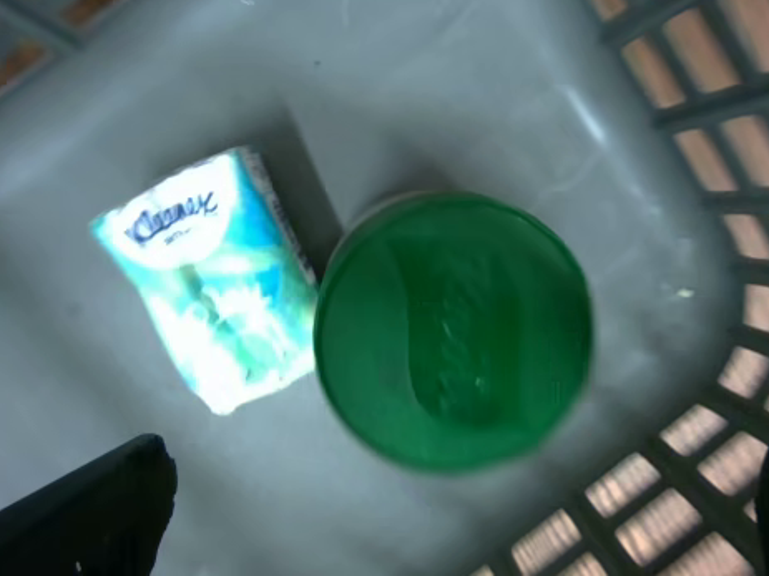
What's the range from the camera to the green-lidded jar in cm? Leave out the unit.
12.0

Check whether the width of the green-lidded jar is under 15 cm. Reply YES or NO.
YES

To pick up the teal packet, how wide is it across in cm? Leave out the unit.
5.1

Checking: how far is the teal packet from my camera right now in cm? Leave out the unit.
16.4

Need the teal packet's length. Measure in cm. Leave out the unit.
7.5

